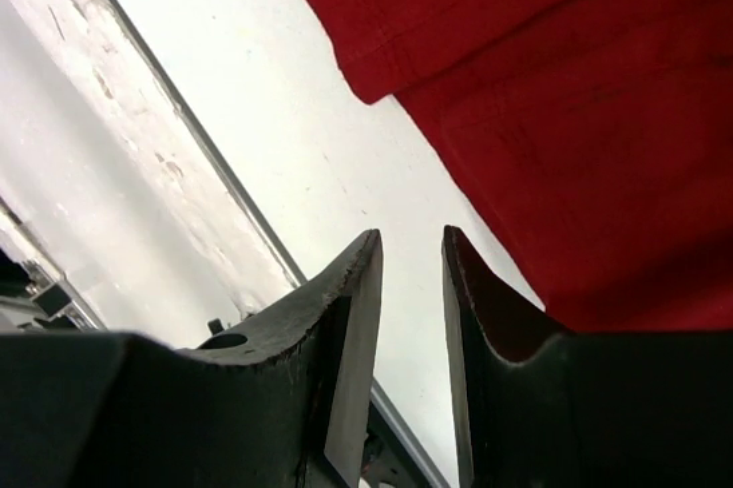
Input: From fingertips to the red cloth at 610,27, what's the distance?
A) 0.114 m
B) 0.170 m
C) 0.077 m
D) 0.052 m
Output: C
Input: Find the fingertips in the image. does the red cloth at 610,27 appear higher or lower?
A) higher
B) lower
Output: A
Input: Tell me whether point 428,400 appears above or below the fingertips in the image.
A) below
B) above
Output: A
